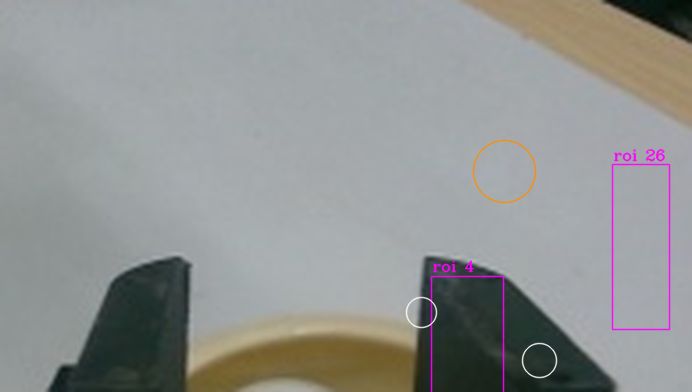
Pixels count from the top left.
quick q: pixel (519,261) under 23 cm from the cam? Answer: No
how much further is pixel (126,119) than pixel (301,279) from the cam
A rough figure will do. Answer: Approximately 6 cm
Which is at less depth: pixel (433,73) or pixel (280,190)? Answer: Pixel (280,190)
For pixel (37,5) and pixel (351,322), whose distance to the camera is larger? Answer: Pixel (37,5)
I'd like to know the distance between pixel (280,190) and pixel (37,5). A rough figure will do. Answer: Approximately 20 cm
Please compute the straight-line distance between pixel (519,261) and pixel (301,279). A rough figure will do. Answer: Approximately 8 cm
